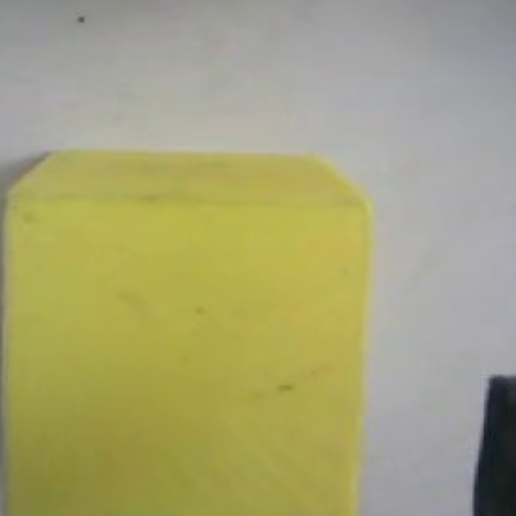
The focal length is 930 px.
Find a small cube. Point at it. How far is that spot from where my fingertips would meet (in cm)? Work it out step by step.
Where the fingertips would meet: pixel (217, 440), depth: about 12.0 cm
Small cube: pixel (189, 290), depth: about 14.0 cm
Forward = object depth - fingertip depth = 14.0 - 12.0 = 2.0 cm
Right of the fingertips: about -0.4 cm
Down from the fingertips: about -1.7 cm
Total distance = sqrt(forward^2 + right^2 + down^2) = sqrt(2.0^2 + (-0.4)^2 + (-1.7)^2) = 2.7 cm
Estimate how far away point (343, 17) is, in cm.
20.8
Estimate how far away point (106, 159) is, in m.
0.192
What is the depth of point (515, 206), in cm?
21.5
